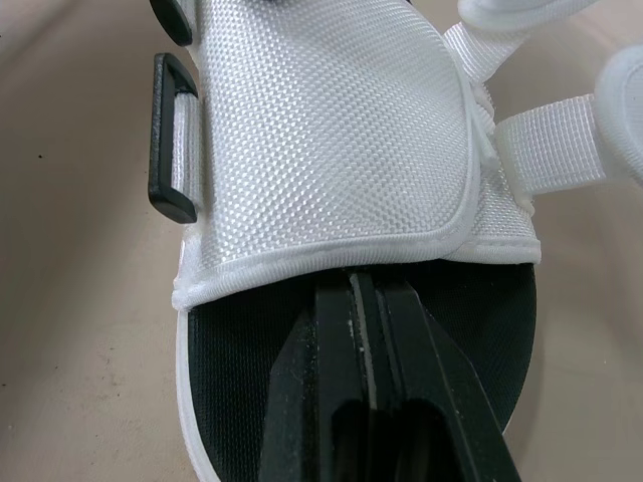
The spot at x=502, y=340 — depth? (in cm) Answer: 10.6
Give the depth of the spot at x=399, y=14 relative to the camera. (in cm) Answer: 11.0
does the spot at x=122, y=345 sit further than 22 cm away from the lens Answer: no
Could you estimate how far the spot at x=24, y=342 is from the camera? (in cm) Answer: 9.4
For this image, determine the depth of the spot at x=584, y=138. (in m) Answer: 0.102
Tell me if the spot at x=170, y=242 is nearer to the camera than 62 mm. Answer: no
